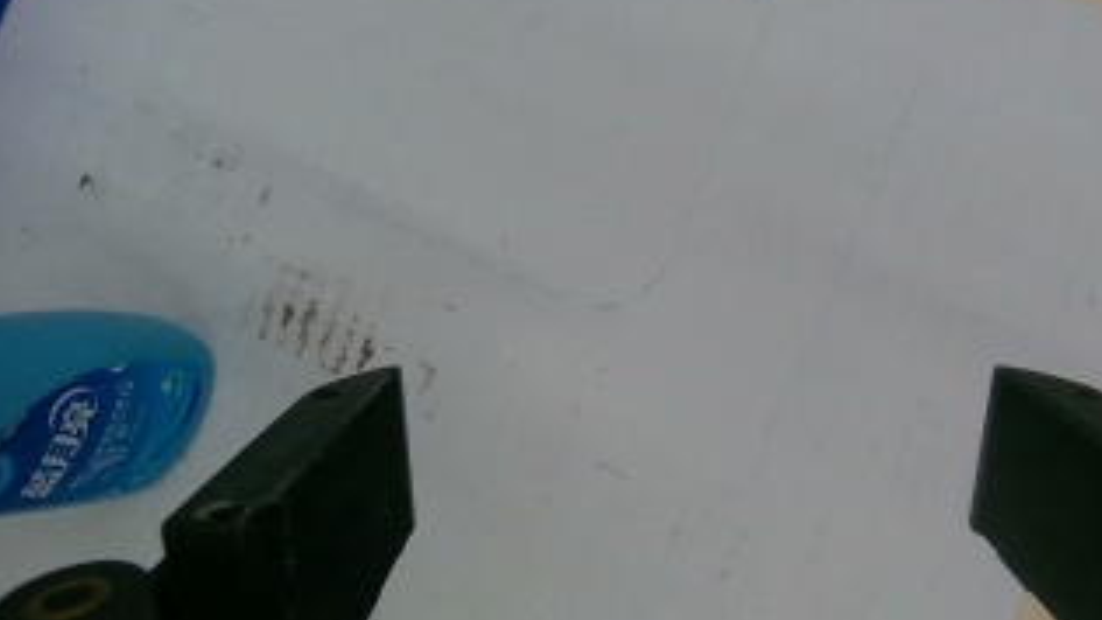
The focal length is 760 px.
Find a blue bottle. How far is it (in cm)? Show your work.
Position in the image: (43, 404)
Endpoints: (47, 313), (47, 506)
Apparent size = 506 - 313 = 193 px
Actual size ≈ 8.0 cm
Distance from the camera = focal length · actual size / apparent size = 760 · 8.0 / 193 = 31.5 cm
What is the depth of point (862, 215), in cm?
33.1
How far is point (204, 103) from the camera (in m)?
0.381
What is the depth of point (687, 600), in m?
0.337
